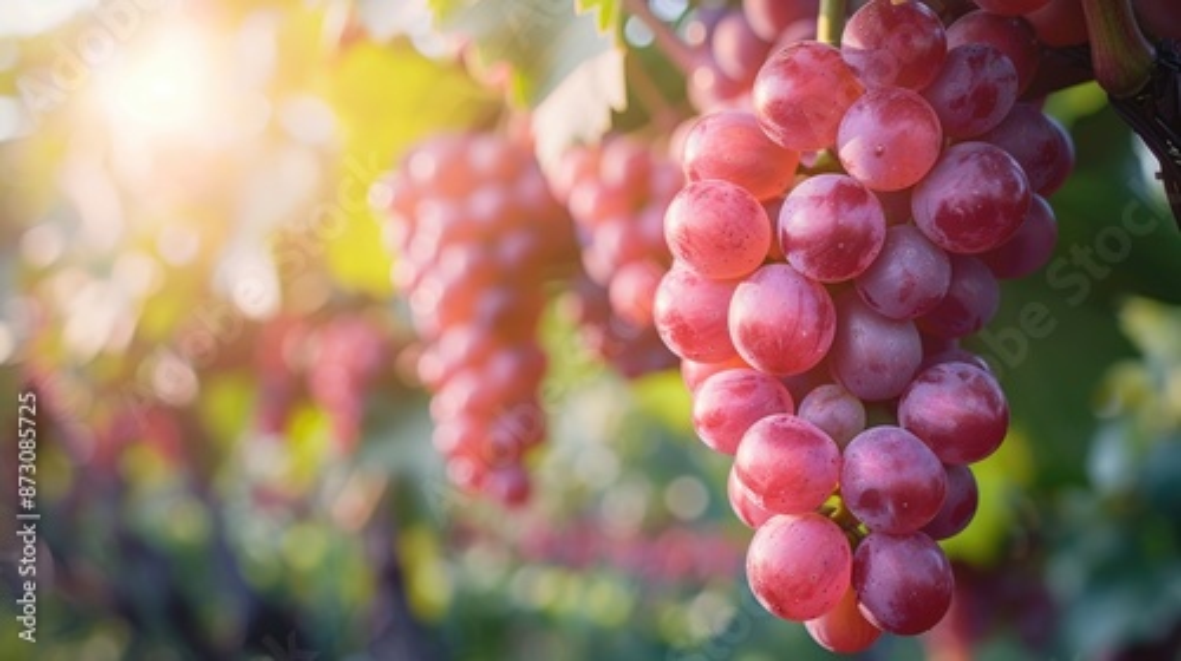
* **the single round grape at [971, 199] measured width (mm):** 20
